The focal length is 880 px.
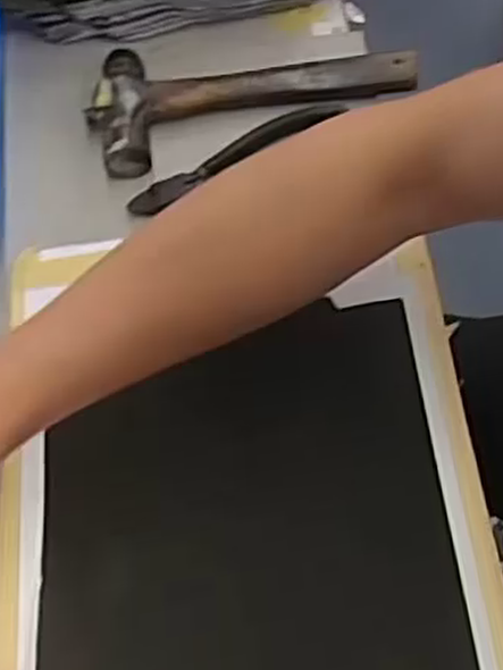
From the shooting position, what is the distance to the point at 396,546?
70.5 cm

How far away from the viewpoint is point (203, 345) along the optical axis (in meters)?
0.435

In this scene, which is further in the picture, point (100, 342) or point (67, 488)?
point (67, 488)

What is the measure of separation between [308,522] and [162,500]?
0.112 meters

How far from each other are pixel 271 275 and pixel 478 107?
12.4cm

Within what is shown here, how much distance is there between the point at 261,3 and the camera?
1.891ft

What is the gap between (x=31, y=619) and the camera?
1.479ft

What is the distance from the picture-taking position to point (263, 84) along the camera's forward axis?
558 mm

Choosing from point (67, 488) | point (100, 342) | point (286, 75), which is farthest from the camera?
point (67, 488)

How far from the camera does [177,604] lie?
0.680m

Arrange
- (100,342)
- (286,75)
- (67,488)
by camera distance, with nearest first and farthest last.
1. (100,342)
2. (286,75)
3. (67,488)

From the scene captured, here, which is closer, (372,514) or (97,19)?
(97,19)

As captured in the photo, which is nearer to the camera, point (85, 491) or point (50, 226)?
point (50, 226)

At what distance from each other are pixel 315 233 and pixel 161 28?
0.255m

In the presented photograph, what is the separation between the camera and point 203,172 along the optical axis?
1.787 ft

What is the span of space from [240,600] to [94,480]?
139mm

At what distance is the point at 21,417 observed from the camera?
16.40 inches

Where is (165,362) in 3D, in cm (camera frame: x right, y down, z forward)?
(-4.0, 1.2, 43.4)

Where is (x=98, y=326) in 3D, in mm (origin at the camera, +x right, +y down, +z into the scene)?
(-69, -5, 417)

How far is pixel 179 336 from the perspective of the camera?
1.400ft

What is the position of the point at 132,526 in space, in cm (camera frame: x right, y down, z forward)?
(-8.5, 13.7, 68.5)

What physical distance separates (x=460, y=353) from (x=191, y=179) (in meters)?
0.328

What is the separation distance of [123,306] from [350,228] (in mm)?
111
